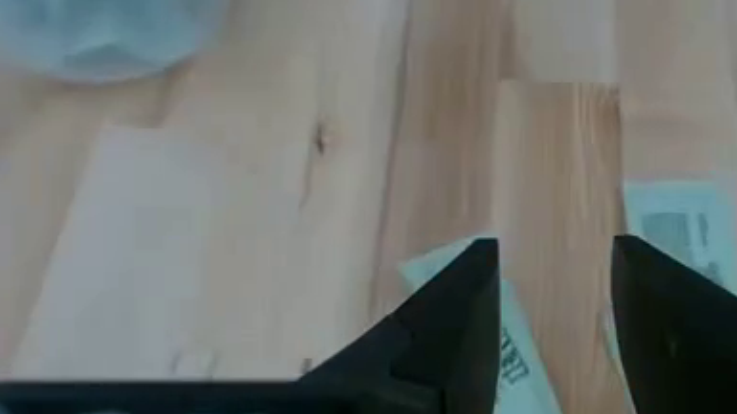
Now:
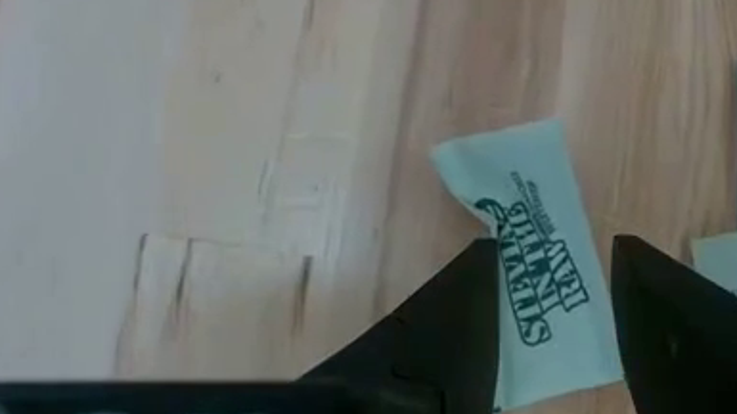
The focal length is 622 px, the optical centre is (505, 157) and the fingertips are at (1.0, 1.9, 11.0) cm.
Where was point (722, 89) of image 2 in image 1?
[612, 207]
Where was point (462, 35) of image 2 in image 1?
[418, 186]
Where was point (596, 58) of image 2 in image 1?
[517, 195]
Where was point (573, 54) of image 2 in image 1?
[500, 193]
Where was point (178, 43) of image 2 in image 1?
[212, 207]
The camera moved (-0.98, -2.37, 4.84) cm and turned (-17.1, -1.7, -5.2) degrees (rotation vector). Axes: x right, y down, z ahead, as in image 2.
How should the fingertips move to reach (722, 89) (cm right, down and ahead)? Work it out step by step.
Match in image 1: (612, 207)
Lens distortion: small
Corrected for the turn = (612, 207) rotated by (17.1, 1.7, 5.2) degrees = (637, 30)
Shift in x = 637 - 722 = -85 px
Pixels from centre = 637 - 505 = 132 px
Depth = (focal length * move right - pixels from centre * move ahead) / shift = (622 * (-0.98) - 132 * 4.84) / (-85) = (-609.56 - 638.88) / (-85) = -1248.44 / (-85) = 14.7 cm
Right of the camera = (x - centre x) * depth / focal length = (722 - 505) * 14.7 / 622 = 5.1 cm
Down from the camera = (y - centre y) * depth / focal length = (89 - 157) * 14.7 / 622 = -1.6 cm
From the fingertips = (right, down, depth) - fingertips = (5.1, -1.6, 14.7) - (1.0, 1.9, 11.0) = (4.1, -3.5, 3.7) cm
Between the fingers? no
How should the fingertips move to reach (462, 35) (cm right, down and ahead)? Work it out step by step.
Match in image 1: (418, 186)
Lens distortion: small
Corrected for the turn = (418, 186) rotated by (17.1, 1.7, 5.2) degrees = (441, -10)
Shift in y = -10 - 35 = -45 px
Pixels from centre = -10 - 157 = -167 px
Depth = (focal length * move down - pixels from centre * move ahead) / shift = (622 * (-2.37) - (-167) * 4.84) / (-45) = (-1474.14 - (-808.28)) / (-45) = -665.86 / (-45) = 14.8 cm
Right of the camera = (x - centre x) * depth / focal length = (462 - 505) * 14.8 / 622 = -1.0 cm
Down from the camera = (y - centre y) * depth / focal length = (35 - 157) * 14.8 / 622 = -2.9 cm
From the fingertips = (right, down, depth) - fingertips = (-1.0, -2.9, 14.8) - (1.0, 1.9, 11.0) = (-2.0, -4.8, 3.8) cm
Between the fingers? no
